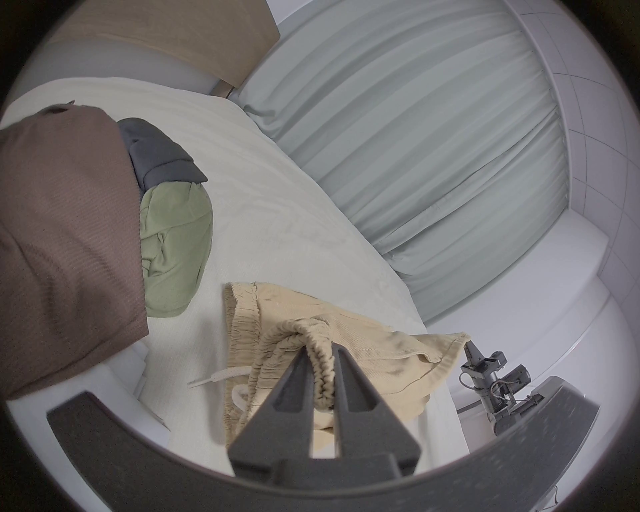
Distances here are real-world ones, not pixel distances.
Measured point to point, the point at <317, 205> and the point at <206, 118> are 19 inches apart.
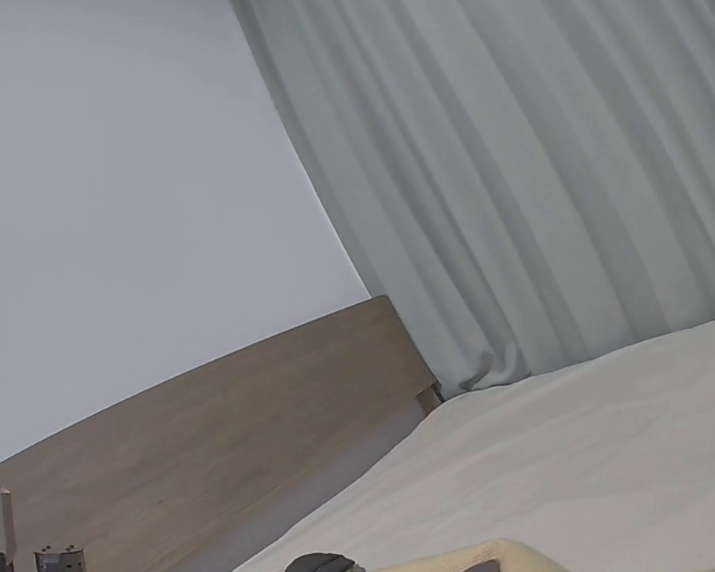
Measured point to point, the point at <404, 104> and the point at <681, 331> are 43 inches apart.
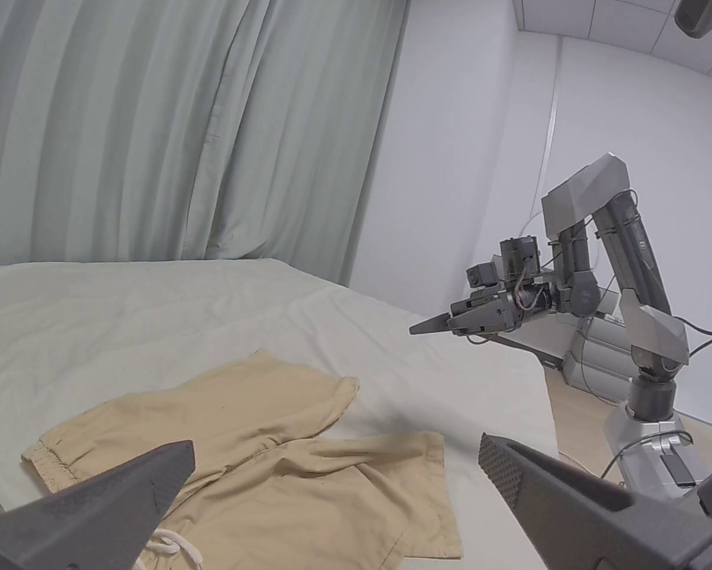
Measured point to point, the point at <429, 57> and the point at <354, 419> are 97 inches apart.
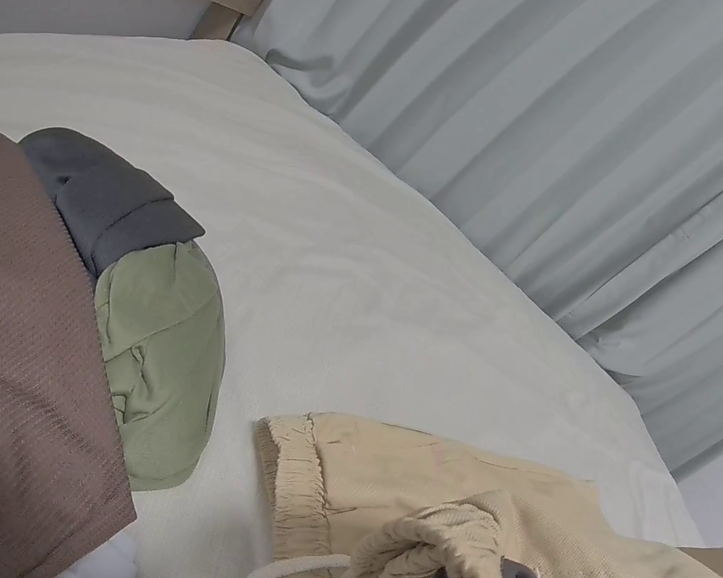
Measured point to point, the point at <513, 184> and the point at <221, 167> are 34 inches apart.
